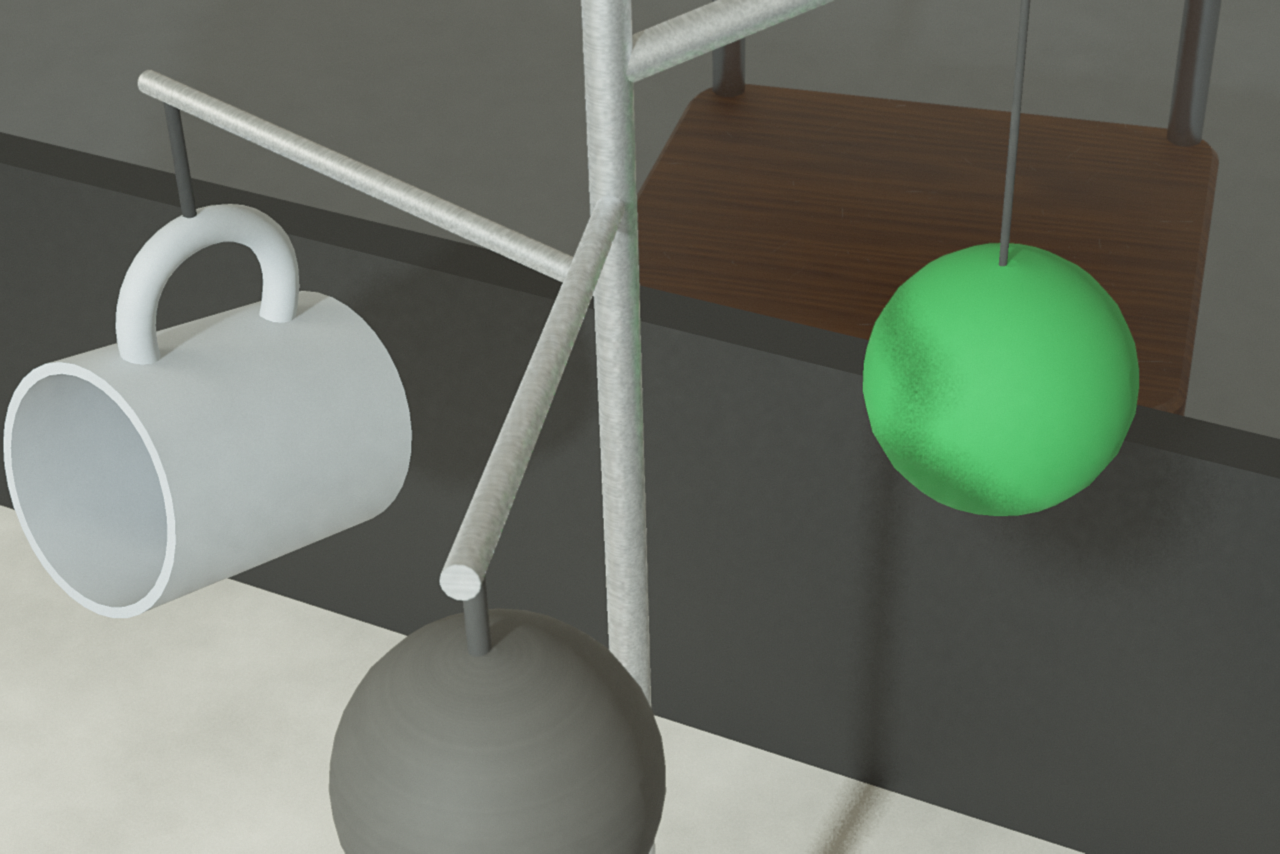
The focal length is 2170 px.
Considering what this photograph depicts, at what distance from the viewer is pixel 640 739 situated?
34.5 cm

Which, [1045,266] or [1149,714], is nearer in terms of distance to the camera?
[1045,266]

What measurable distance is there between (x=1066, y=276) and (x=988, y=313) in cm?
2.4

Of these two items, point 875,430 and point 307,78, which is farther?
point 307,78

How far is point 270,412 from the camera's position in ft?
1.879

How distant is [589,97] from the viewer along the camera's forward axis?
44.2 cm

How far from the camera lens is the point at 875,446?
70.7cm

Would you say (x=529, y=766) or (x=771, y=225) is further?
(x=771, y=225)

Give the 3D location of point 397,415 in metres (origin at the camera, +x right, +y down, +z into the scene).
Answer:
(-0.068, -0.003, 0.606)

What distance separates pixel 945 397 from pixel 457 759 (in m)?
0.207

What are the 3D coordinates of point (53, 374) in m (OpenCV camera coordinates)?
(-0.152, -0.014, 0.563)

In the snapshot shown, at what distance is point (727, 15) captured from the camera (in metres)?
0.441

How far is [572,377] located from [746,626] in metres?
0.112

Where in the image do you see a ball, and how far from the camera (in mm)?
(1001, 380), 498 mm

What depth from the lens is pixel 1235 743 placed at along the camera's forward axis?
0.707 m

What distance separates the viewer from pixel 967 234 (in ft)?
5.388

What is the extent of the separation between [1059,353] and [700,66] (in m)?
2.451

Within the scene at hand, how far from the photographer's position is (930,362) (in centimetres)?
50.5
